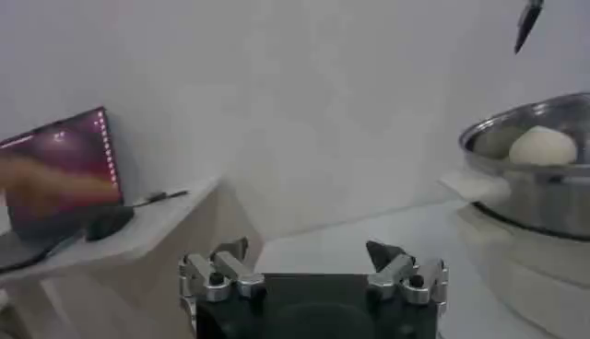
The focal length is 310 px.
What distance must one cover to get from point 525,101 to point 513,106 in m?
0.03

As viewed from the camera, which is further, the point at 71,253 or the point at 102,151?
the point at 102,151

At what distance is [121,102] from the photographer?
2.547ft

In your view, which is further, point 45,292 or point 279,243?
point 45,292

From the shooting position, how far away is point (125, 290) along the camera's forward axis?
0.91 m

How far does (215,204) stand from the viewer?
81.1 centimetres

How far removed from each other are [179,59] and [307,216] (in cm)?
49.7

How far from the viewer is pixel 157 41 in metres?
0.72

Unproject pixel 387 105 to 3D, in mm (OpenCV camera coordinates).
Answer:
(210, -155, 694)

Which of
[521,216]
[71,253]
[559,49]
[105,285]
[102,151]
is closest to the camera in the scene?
[521,216]

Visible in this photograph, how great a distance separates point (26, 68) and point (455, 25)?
3.452ft

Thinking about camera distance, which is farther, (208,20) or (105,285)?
(105,285)

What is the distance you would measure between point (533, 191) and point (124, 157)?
866 mm

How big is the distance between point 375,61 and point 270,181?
14.83 inches

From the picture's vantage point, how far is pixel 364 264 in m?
0.59

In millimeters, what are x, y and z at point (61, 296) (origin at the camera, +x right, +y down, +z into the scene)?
(-740, 388, 952)

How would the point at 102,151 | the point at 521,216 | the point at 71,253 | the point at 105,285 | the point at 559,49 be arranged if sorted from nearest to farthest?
the point at 521,216, the point at 71,253, the point at 559,49, the point at 102,151, the point at 105,285

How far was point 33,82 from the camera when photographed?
797mm

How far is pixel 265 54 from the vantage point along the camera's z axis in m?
0.70

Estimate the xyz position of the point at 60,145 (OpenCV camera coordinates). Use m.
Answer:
(-0.625, -0.075, 0.801)

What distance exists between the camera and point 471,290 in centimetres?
45.3

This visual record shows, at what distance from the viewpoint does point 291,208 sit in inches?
30.99

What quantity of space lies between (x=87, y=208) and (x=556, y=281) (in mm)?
929
